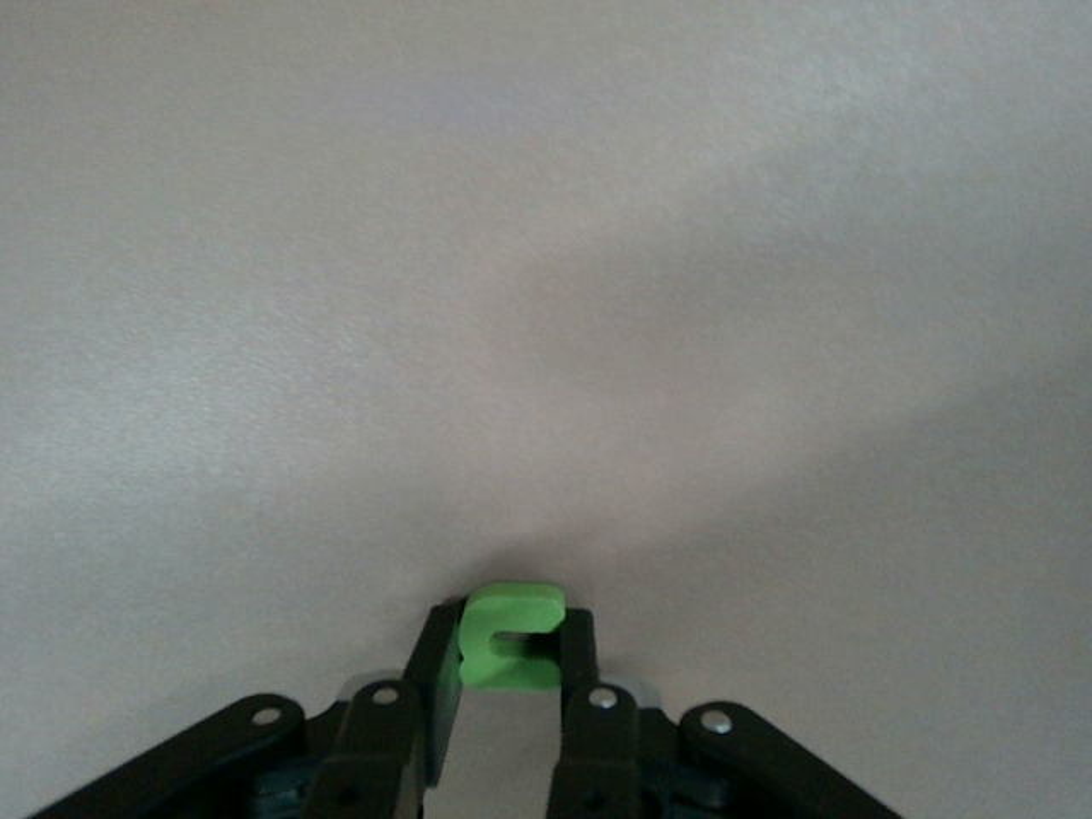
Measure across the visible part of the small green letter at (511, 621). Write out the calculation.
Actual size: about 2.4 cm
Edges: (511, 582), (511, 690)
Apparent size = 690 - 582 = 108 px
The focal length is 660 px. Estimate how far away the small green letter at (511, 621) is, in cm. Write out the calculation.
Distance = focal length * actual size / apparent size = 660 * 2.4 / 108 = 14.7 cm
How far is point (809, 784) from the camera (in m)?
0.095
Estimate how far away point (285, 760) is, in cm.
10.6
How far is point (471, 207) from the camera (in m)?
0.144
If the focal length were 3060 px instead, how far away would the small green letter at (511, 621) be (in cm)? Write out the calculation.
Distance = focal length * actual size / apparent size = 3060 * 2.4 / 108 = 68.0 cm
